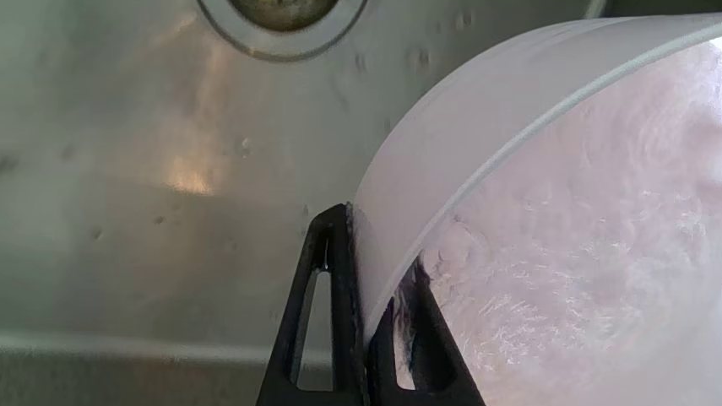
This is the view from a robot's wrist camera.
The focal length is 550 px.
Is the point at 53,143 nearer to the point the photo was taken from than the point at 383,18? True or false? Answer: true
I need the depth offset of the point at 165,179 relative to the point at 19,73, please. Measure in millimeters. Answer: 47
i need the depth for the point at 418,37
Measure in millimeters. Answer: 389
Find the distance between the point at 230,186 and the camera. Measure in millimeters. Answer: 352
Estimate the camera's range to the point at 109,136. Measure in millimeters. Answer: 314
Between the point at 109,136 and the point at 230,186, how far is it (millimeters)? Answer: 80
